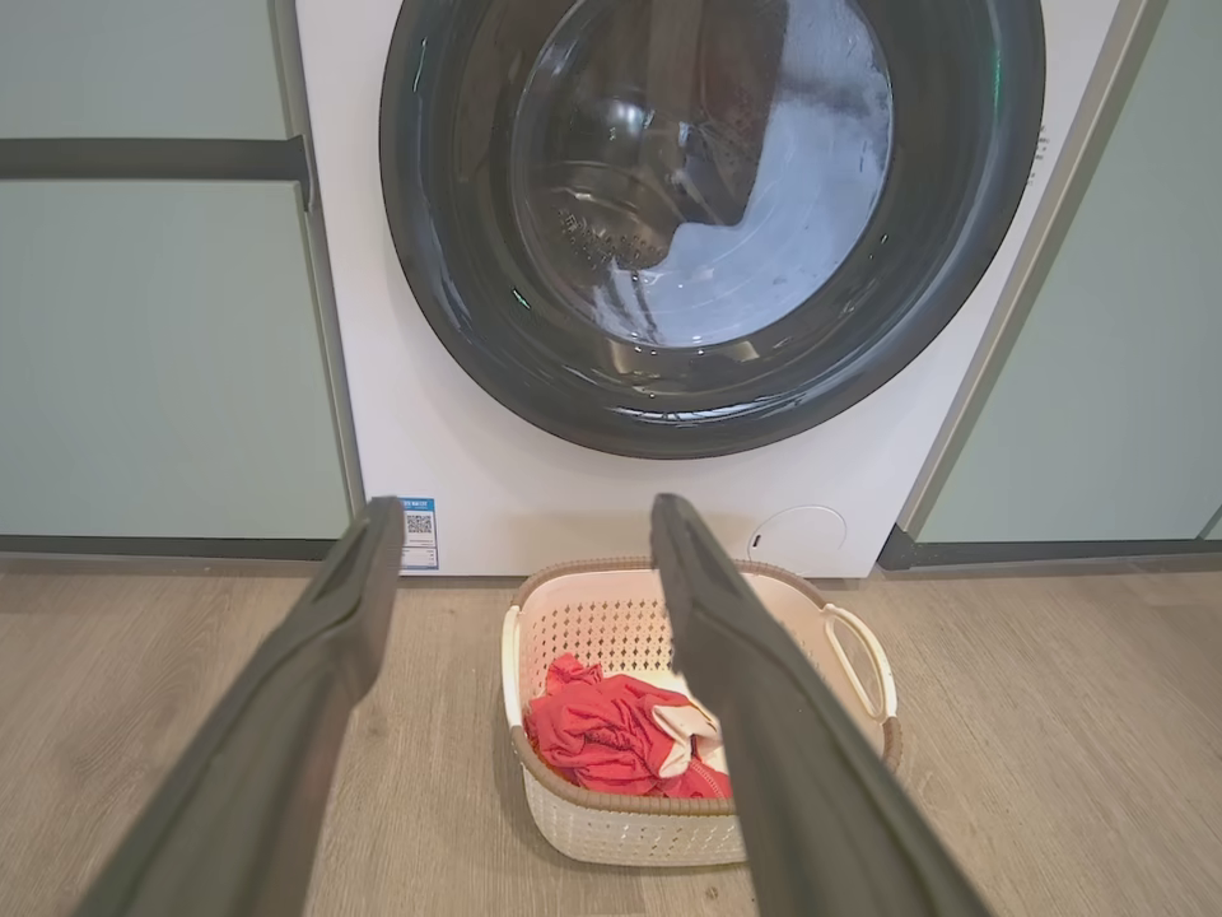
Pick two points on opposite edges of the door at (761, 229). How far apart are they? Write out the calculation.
Physical size ~ 48.1 cm
Edges: (390, 229), (1006, 229)
Apparent size = 1006 - 390 = 616 px
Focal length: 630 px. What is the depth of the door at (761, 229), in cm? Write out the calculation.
Depth = focal length * physical size / apparent size = 630 * 48.1 / 616 = 49.2 cm
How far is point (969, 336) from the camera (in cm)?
58.4
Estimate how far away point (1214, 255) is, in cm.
55.1
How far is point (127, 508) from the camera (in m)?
0.686
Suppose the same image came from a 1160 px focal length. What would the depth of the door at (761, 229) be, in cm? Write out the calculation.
Depth = focal length * physical size / apparent size = 1160 * 48.1 / 616 = 90.6 cm
